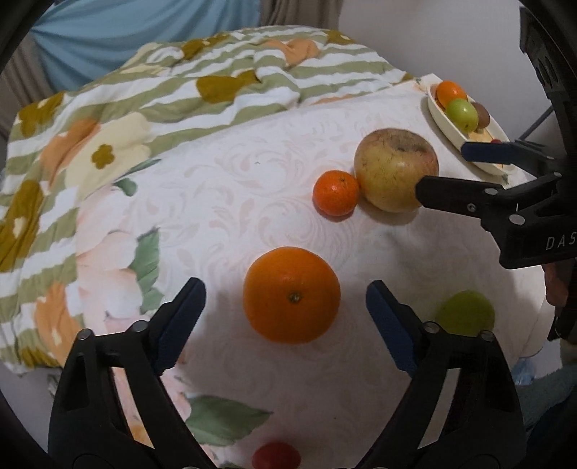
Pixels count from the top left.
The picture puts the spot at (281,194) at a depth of 19 centimeters.
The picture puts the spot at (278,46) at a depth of 61 centimeters.
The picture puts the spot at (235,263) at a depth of 16 centimeters.
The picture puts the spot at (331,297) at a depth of 12 centimeters.
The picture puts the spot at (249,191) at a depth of 18 centimeters.
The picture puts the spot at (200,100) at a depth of 49 centimeters.
